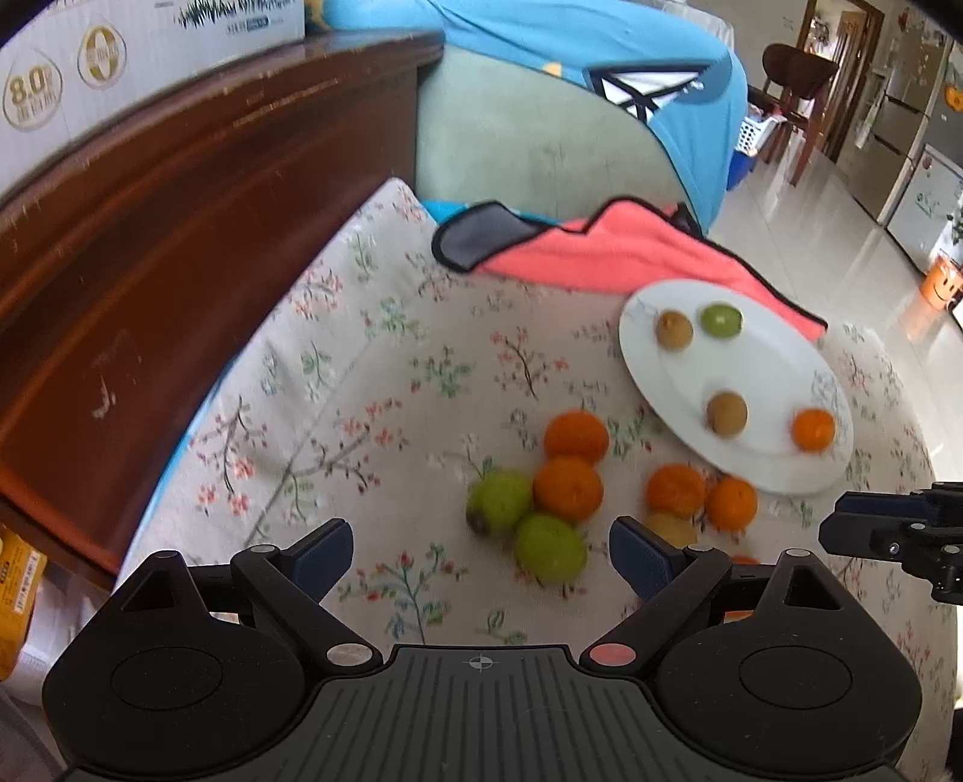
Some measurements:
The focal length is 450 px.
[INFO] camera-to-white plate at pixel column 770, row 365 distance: 307 millimetres
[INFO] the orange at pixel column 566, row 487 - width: 35 millimetres
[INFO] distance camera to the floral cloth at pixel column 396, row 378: 268 millimetres
